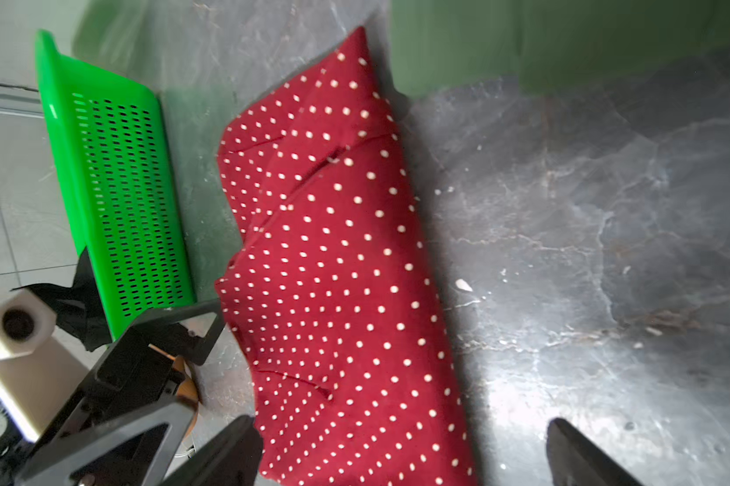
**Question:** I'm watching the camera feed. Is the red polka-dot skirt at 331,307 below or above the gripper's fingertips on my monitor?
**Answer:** above

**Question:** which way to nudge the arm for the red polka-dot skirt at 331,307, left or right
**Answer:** left

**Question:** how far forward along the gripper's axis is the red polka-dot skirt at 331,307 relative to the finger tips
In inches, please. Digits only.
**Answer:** 3.7

